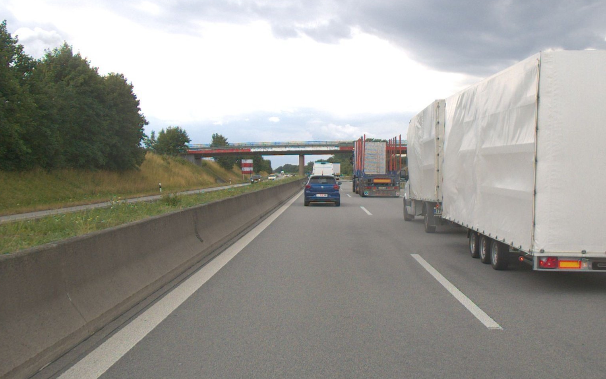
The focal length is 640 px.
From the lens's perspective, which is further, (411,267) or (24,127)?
(24,127)

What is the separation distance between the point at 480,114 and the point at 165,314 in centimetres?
674

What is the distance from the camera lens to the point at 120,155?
66.1 metres

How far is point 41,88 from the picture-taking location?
48165mm

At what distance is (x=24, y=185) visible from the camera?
45.9 m

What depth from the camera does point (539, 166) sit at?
8234 millimetres

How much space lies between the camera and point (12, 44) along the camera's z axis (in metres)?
48.7

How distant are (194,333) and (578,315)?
4.16m

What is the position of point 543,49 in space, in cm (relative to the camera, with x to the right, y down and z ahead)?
(307, -171, 802)

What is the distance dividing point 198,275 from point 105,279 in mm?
2866

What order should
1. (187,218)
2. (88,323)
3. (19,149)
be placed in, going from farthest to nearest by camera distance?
(19,149)
(187,218)
(88,323)

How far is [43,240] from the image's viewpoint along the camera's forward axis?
23.5 feet

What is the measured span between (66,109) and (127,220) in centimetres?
4651

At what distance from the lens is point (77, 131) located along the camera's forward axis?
5720 cm

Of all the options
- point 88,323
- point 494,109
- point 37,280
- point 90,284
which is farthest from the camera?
point 494,109

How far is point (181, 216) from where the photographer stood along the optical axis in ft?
36.1

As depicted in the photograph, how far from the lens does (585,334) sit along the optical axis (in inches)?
247

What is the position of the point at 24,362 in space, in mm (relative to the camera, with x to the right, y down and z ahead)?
(-2018, 1196, 4812)

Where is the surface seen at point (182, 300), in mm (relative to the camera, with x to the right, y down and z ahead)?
(-1454, 1282, 7919)

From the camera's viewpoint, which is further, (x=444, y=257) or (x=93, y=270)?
(x=444, y=257)

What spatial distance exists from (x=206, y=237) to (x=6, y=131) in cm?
3466

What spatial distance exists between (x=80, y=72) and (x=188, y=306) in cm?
5496

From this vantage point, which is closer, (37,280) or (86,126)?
(37,280)
